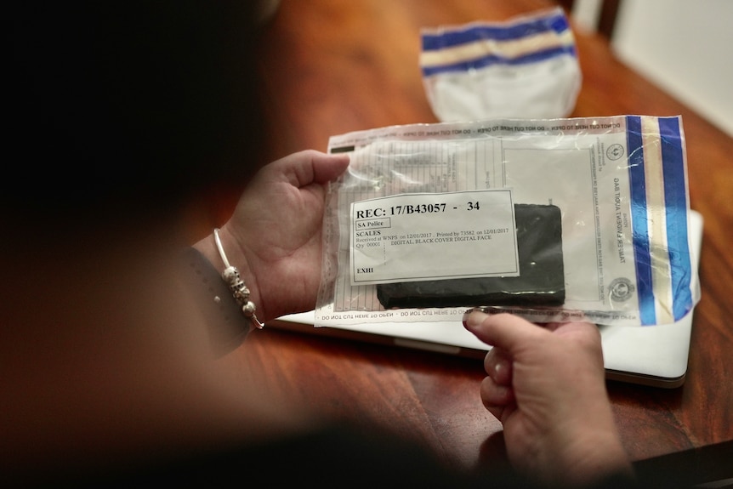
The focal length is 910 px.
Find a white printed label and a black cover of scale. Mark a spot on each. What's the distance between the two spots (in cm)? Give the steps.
White printed label: at (433, 236), depth ≈ 57.3 cm
Black cover of scale: at (499, 289), depth ≈ 56.0 cm
Gap in the image plane ≈ 5.2 cm
Depth gap = 57.3 - 56.0 = 1.3 cm
Distance = √(gap in the image plane² + depth gap²) = √(5.2² + 1.3²) = 5.4 cm
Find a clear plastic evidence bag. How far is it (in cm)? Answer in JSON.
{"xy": [509, 221], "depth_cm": 57.0}
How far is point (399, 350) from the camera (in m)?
0.642
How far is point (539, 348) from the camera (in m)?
0.527
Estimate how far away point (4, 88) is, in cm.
47.8
